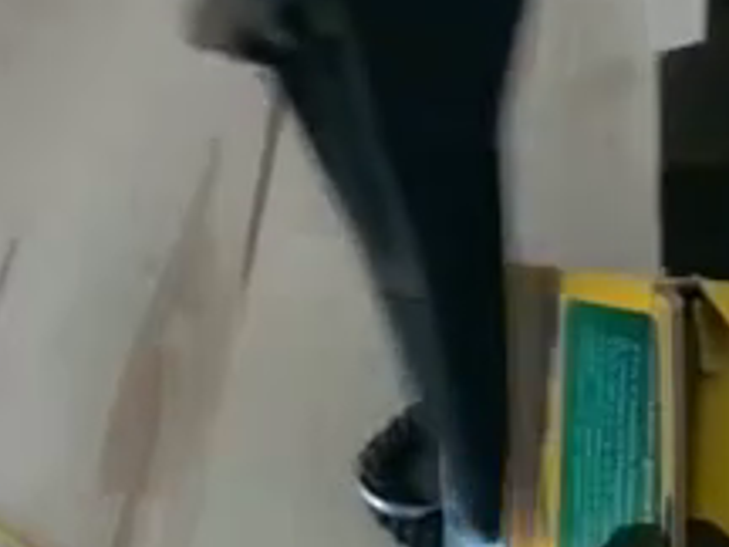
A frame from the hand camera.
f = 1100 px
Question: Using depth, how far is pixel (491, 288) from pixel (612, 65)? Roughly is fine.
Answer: 140 millimetres.

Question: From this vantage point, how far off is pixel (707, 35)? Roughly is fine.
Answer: 163 millimetres.

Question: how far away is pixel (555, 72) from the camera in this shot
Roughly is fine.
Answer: 255 millimetres.

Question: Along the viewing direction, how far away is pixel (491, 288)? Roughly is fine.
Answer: 129 millimetres.

